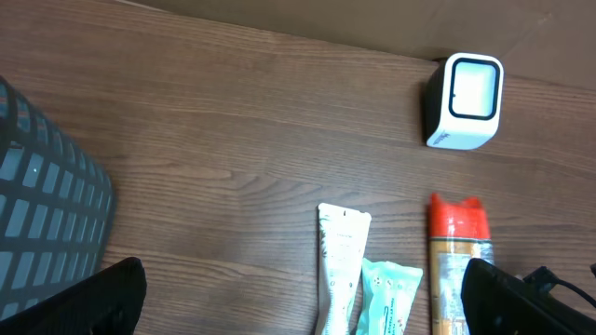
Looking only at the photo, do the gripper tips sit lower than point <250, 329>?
no
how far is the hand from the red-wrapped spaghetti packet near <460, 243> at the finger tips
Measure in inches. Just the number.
14.7
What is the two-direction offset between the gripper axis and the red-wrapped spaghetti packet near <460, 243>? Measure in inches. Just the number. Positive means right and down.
[8.3, 7.5]
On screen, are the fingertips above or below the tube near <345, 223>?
below
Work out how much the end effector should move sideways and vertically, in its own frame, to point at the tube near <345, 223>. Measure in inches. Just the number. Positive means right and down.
[2.5, 7.1]
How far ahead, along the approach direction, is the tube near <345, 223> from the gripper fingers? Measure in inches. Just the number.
10.7
